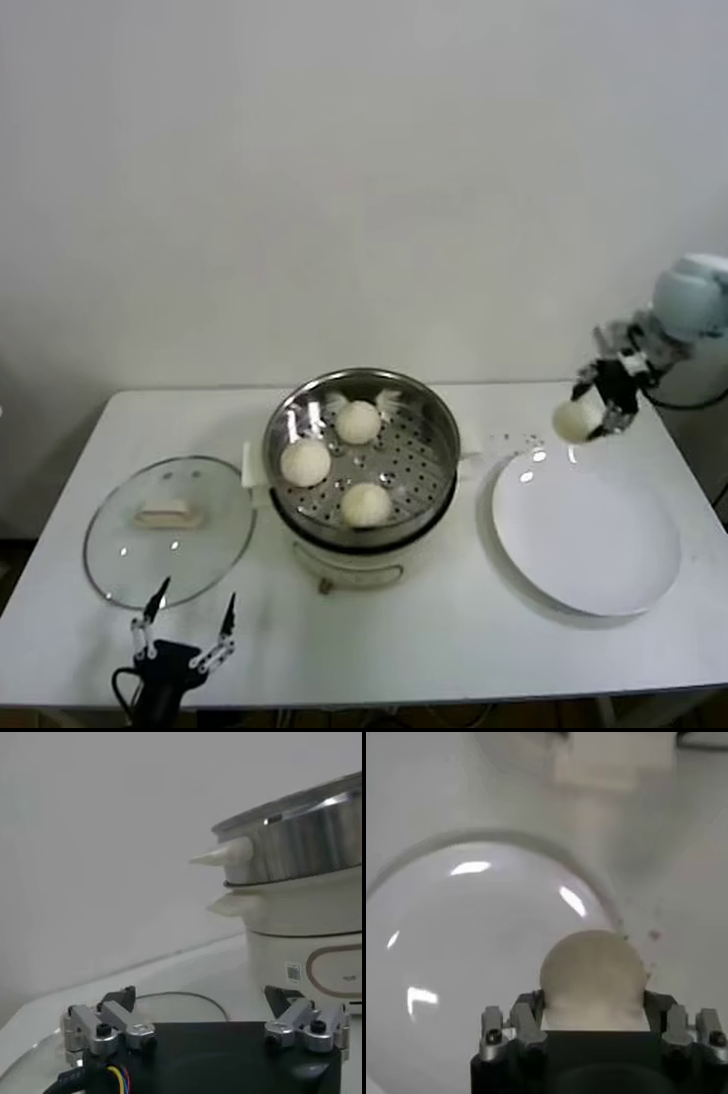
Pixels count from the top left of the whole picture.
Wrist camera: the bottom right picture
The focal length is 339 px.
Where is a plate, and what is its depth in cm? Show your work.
Position in the image: (452, 965)
Edge pixels: (366, 1067), (538, 853)
Size in pixels = √((538 − 366)² + (1067 − 853)²) = 275 px
True size ≈ 29.9 cm
Distance from the camera = focal length × true size ÷ size in pixels = 339 × 29.9 ÷ 275 = 36.9 cm
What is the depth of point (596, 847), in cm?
43.8
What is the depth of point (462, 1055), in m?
0.39
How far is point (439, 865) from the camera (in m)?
0.38
